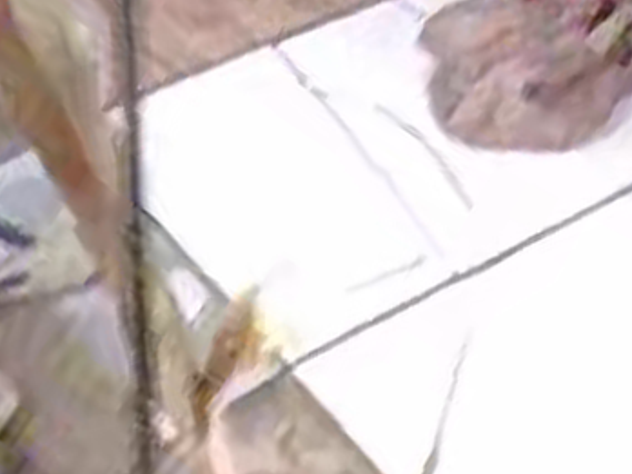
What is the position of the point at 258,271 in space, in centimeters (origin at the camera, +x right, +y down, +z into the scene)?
(-5.1, 3.1, 130.2)

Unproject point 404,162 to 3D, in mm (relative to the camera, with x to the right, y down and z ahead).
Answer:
(85, -72, 1393)

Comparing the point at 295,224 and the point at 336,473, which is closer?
the point at 336,473

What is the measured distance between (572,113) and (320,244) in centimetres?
29.1

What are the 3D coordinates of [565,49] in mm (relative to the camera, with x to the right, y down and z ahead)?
(252, -189, 1449)

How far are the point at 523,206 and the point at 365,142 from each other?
17.8 centimetres

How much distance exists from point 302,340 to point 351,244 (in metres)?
0.116

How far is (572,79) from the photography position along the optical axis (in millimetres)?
1430

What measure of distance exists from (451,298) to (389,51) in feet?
1.158

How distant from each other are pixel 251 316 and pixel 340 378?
0.106 m

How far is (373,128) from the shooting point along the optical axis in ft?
4.696

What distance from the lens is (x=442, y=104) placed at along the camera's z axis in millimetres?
1448

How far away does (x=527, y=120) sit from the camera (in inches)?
55.37

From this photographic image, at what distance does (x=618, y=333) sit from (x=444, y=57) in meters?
0.389

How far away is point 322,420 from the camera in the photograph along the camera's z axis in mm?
1210

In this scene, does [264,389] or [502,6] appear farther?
[502,6]

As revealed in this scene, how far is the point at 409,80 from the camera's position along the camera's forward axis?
1476mm

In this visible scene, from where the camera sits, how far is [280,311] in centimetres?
127.7

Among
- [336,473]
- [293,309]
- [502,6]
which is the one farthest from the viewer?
[502,6]

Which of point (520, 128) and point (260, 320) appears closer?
point (260, 320)

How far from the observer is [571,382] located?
118.7cm

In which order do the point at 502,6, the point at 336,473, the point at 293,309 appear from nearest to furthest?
the point at 336,473 → the point at 293,309 → the point at 502,6

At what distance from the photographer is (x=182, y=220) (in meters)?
1.315
